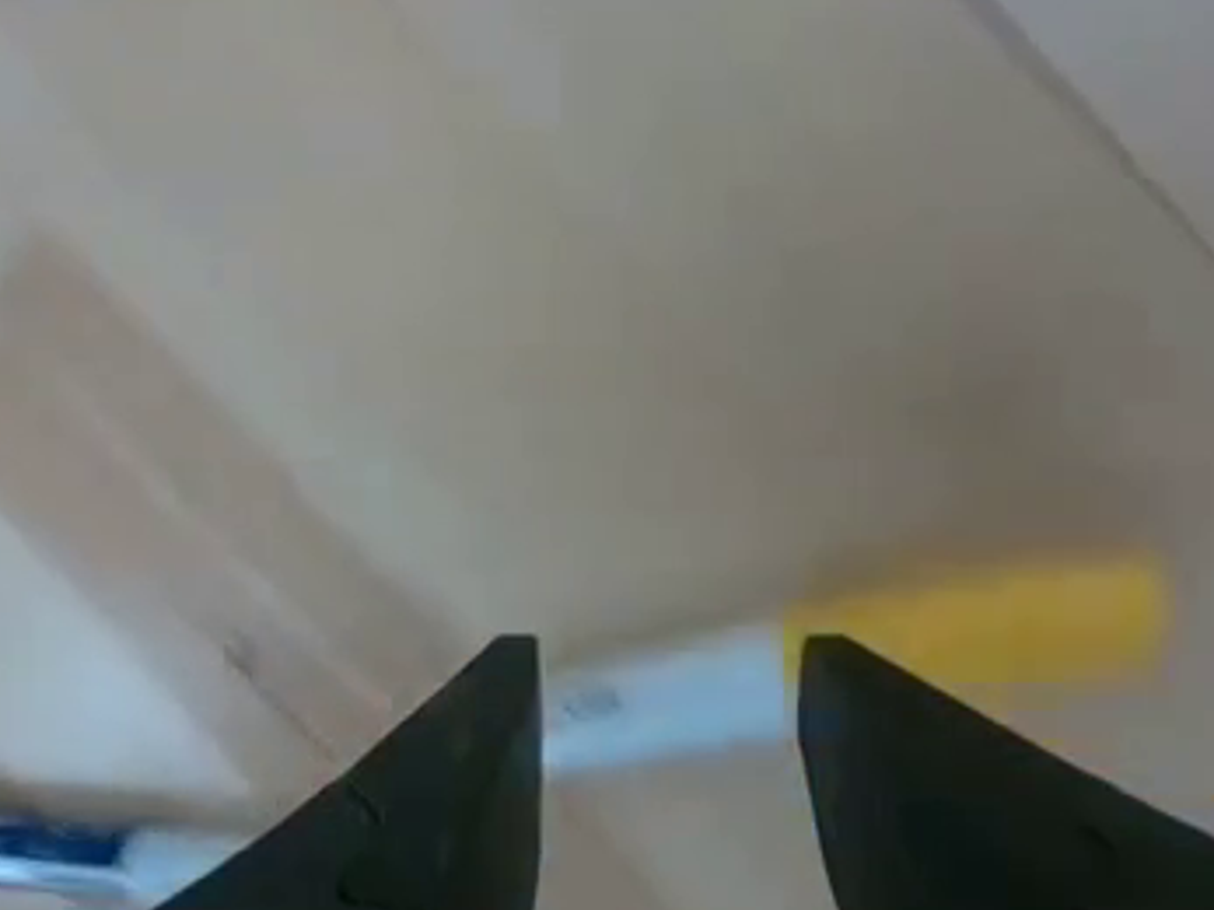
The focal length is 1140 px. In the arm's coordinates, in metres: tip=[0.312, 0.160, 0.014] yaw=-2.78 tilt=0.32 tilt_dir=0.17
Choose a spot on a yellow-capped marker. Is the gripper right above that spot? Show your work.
Yellow-capped marker: pixel (1026, 624)
Where the gripper would land: (719, 581)
Gap right in the image ≈ 0.032 m
Gap up in the image ≈ 0.001 m
Image right, in the arm's axes = (cos(yaw), sin(yaw)) = (cos(-2.78), sin(-2.78)) = (-0.935, -0.354)
Image up, in the arm's axes = (-sin(yaw), cos(yaw)) = (0.354, -0.935)
Move = gap right * image right + gap up * image up = 0.032 * (-0.935, -0.354) + 0.001 * (0.354, -0.935) = (-0.030, -0.012) m
New position = tip + move = (0.312, 0.160) + (-0.030, -0.012) = (0.282, 0.148) m
Distance to move = sqrt((-0.030)^2 + (-0.012)^2) = 0.032 m
Lined up (within 0.02 m)? 0.032 >= 0.02, so no
